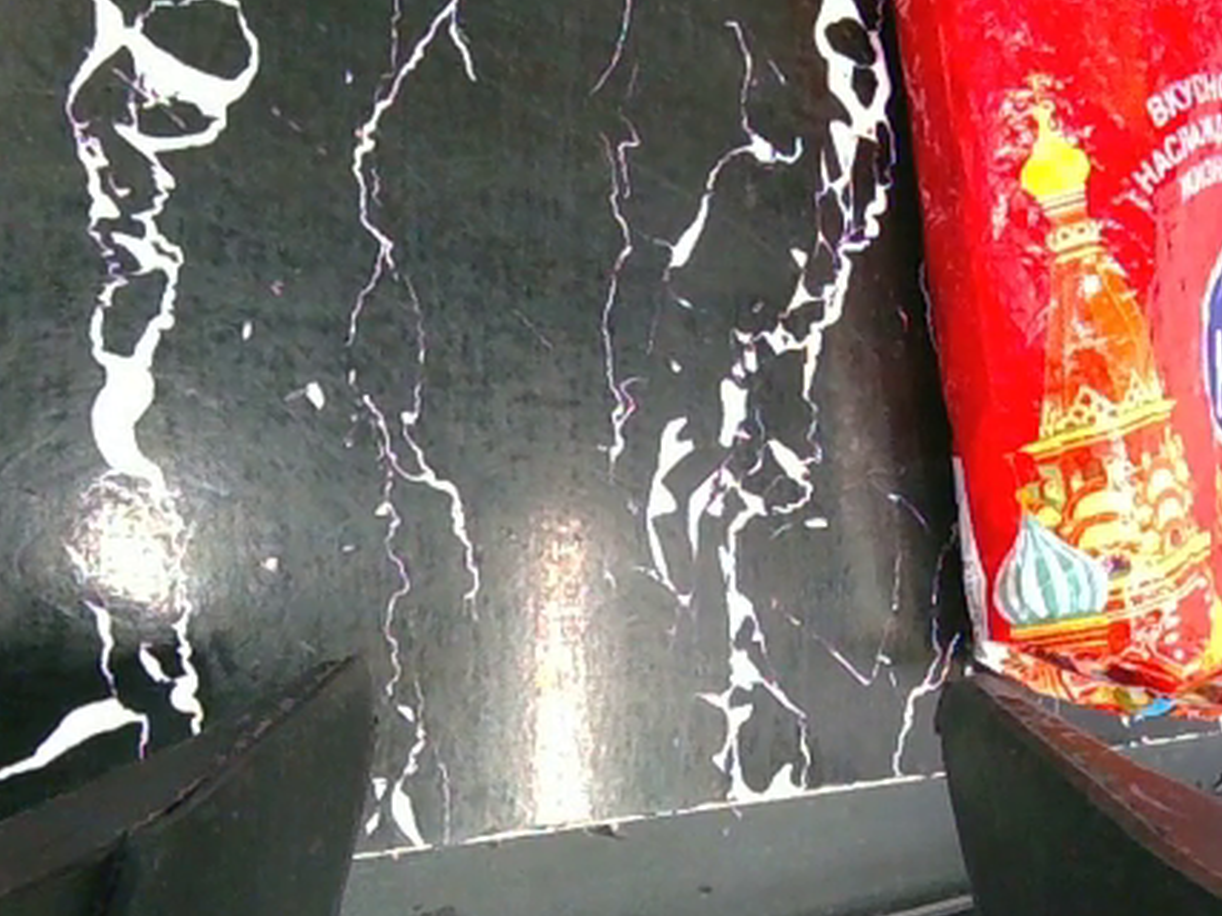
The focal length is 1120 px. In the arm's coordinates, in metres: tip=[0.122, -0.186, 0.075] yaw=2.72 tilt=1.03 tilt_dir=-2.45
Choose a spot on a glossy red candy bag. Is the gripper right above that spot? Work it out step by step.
Glossy red candy bag: at (1126, 61)
Where the gripper would land: (436, 666)
Offset right in the picture ≈ 0.149 m
Offset up in the picture ≈ 0.138 m
Picture right, in the arm's axes = (cos(yaw), sin(yaw)) = (cos(2.72), sin(2.72)) = (-0.912, 0.409)
Picture up, in the arm's axes = (-sin(yaw), cos(yaw)) = (-0.409, -0.912)
Move = offset right × picture right + offset up × picture up = 0.149 × (-0.912, 0.409) + 0.138 × (-0.409, -0.912) = (-0.192, -0.065) m
Target = tip + move = (0.122, -0.186) + (-0.192, -0.065) = (-0.070, -0.251) m
Length of the move = √((-0.192)² + (-0.065)²) = 0.203 m
Lined up (within 0.02 m)? 0.203 ≥ 0.02, so no
